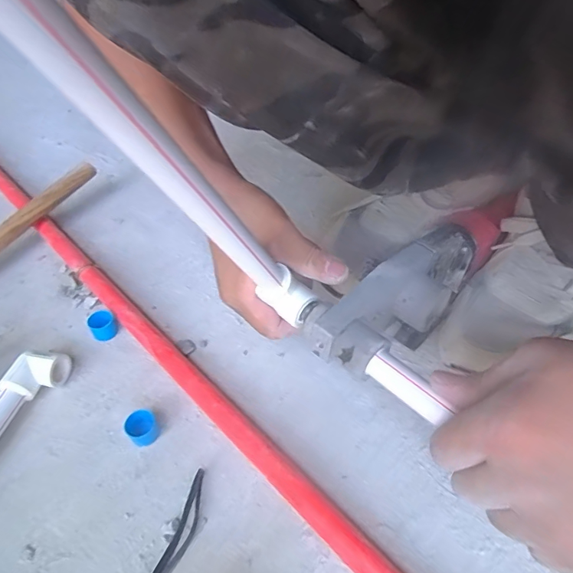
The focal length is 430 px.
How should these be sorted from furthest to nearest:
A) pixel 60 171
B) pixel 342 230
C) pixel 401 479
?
pixel 60 171 > pixel 342 230 > pixel 401 479

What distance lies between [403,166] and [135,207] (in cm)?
37.0

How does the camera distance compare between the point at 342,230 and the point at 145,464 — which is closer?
the point at 145,464

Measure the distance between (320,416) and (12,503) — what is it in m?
0.24

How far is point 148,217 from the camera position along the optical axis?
54.7 cm

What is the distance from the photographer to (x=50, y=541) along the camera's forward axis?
0.978 feet

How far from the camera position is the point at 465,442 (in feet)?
0.71

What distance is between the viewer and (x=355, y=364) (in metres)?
0.28

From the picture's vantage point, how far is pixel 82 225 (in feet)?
1.75

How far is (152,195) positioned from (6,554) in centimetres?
42.2

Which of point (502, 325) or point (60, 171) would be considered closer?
point (502, 325)

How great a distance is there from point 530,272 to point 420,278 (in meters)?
0.11

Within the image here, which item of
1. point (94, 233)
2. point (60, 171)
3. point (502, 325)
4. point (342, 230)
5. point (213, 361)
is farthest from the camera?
point (60, 171)

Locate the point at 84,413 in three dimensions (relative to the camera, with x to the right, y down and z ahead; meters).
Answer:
(-0.172, 0.108, 0.365)

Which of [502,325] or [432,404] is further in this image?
[502,325]

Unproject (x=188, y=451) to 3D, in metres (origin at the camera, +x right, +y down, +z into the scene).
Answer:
(-0.078, 0.131, 0.341)

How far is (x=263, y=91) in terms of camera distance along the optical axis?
22.5 cm

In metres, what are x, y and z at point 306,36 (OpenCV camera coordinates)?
(0.009, -0.110, 0.189)

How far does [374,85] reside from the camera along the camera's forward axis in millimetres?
223

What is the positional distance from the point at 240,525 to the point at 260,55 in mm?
296

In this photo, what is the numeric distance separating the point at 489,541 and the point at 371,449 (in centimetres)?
9.6

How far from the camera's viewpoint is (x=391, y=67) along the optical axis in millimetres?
217

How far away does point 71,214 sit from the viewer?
1.805 feet
